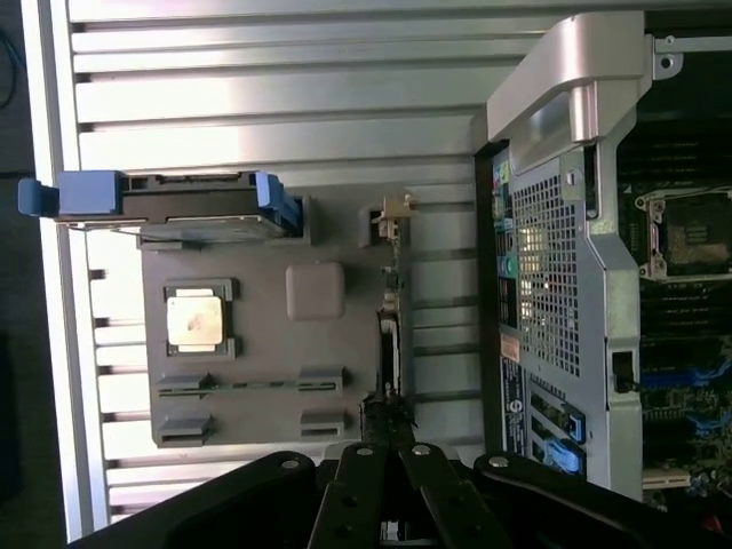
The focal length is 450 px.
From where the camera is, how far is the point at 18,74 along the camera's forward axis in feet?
4.299

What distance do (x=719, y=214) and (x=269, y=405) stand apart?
399mm

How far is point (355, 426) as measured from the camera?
0.373 metres

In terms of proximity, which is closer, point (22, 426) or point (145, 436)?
point (145, 436)

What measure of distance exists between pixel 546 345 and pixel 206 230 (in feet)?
0.714

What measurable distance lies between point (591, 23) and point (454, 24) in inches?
7.48

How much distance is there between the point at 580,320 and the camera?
0.771 feet

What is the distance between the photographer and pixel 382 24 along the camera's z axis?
368 mm

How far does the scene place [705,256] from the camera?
36.3 centimetres

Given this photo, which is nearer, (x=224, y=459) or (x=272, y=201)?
(x=272, y=201)

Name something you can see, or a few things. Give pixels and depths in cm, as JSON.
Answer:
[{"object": "gpu", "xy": [390, 283], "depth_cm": 30.1}]

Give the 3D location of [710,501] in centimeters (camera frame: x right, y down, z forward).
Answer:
(28.2, 18.1, 36.4)

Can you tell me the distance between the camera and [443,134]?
0.371 metres

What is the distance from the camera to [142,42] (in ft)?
1.202

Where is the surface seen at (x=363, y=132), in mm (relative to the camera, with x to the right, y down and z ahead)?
(-2, -122, 370)

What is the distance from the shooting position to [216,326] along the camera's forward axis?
35.1 centimetres

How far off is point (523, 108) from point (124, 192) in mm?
217

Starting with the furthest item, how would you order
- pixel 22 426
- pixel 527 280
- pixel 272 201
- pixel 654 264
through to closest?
pixel 22 426 > pixel 654 264 > pixel 527 280 > pixel 272 201
